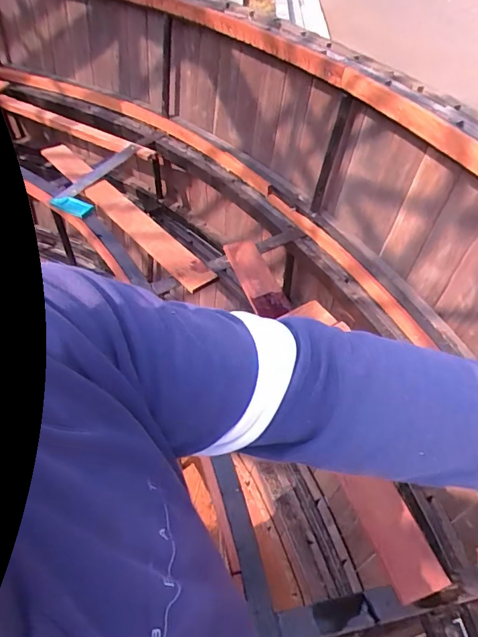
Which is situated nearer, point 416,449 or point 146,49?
point 416,449

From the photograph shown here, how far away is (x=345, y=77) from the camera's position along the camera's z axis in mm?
792

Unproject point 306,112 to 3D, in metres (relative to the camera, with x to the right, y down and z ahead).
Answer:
(0.143, -0.432, 0.955)

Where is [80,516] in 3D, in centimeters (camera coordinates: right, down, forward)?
(-8.0, 10.0, 22.9)

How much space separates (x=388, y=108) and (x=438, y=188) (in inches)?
5.98

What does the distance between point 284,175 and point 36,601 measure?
101.8 centimetres

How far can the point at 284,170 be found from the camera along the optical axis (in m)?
1.08

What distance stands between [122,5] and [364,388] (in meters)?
1.40

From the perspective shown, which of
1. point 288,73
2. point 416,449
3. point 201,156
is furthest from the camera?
point 201,156

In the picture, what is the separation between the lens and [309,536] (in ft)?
3.62

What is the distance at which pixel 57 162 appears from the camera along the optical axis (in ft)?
3.85

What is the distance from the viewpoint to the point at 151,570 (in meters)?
0.26

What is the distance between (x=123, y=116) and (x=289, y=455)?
128.8 cm

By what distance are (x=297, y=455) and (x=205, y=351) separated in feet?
0.39

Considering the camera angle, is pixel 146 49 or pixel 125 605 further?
pixel 146 49

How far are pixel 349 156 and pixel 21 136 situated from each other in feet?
4.27

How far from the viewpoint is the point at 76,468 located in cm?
23.9

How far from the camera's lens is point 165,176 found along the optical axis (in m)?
1.42

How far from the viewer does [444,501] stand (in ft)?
2.69

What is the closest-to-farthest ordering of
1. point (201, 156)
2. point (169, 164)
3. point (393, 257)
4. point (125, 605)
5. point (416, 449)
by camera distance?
point (125, 605)
point (416, 449)
point (393, 257)
point (201, 156)
point (169, 164)

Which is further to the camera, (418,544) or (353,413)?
(418,544)

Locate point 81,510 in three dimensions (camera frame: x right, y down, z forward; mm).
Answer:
(-80, 98, 231)

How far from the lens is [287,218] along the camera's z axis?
1.04 m
